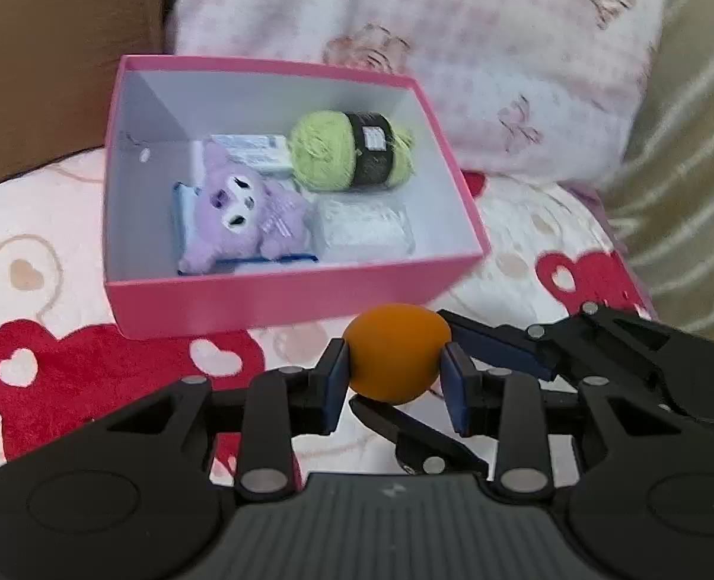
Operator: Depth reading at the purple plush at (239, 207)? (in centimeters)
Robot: 33.0 cm
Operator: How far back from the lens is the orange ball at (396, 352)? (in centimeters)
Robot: 14.7 cm
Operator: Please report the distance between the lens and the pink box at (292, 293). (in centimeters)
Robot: 30.4 cm
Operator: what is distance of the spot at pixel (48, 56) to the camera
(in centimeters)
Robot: 25.7 cm
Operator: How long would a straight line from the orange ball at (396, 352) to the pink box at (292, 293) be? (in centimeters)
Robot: 16.8 cm
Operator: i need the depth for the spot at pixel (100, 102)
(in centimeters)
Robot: 32.2 cm
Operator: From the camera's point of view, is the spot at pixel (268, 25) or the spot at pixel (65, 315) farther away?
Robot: the spot at pixel (268, 25)
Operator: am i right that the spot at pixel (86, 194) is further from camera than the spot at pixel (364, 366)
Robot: yes
